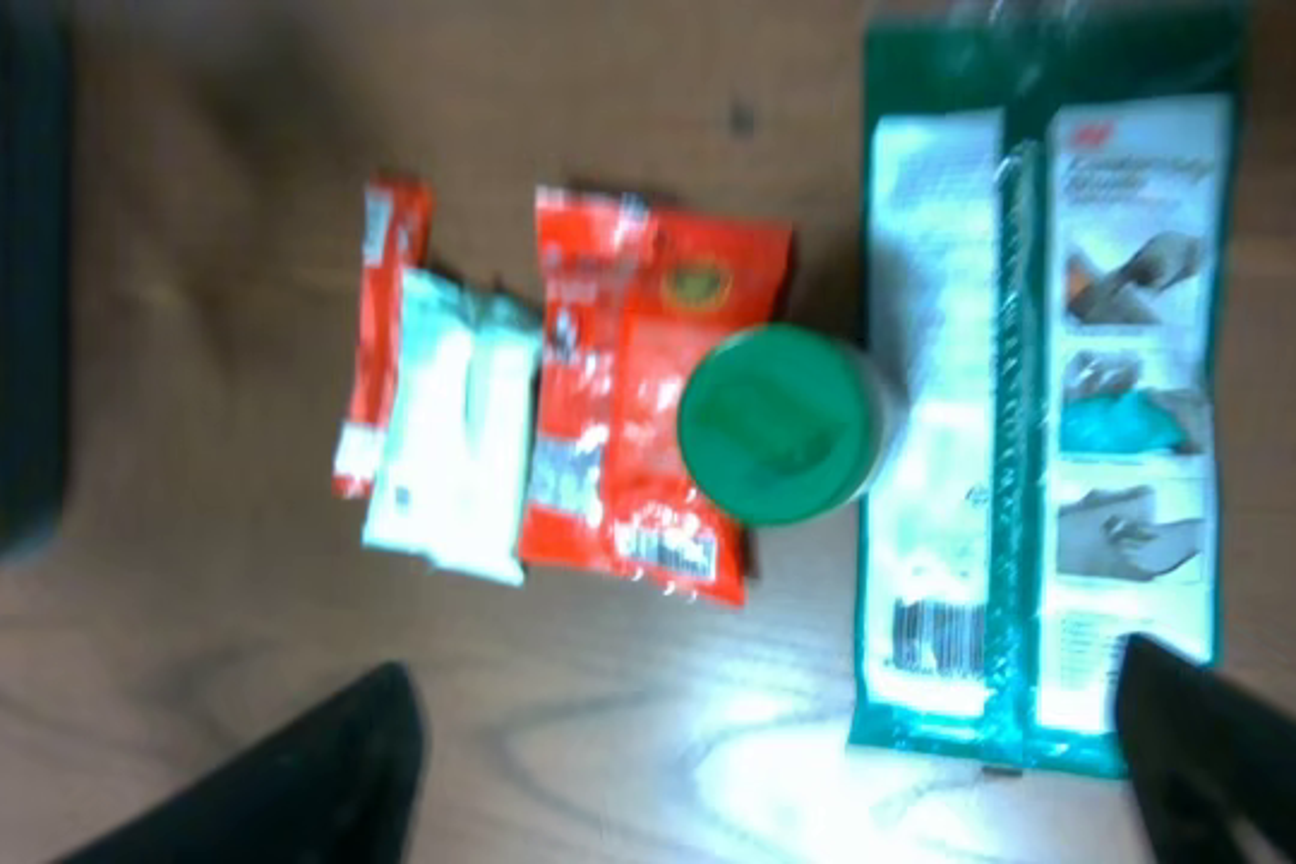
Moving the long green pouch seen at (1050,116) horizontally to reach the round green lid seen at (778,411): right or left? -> Left.
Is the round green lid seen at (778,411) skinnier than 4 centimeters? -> No.
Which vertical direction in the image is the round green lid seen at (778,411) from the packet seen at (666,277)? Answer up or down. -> Down.
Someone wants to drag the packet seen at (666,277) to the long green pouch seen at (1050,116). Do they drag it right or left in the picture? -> Right.
